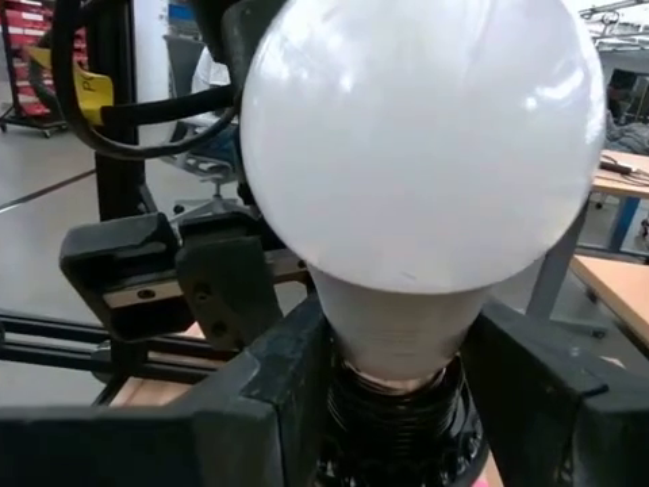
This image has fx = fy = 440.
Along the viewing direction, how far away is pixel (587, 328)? approximately 2.06 metres
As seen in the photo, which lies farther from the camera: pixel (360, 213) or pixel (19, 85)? pixel (19, 85)
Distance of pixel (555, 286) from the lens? approximately 1.98 metres
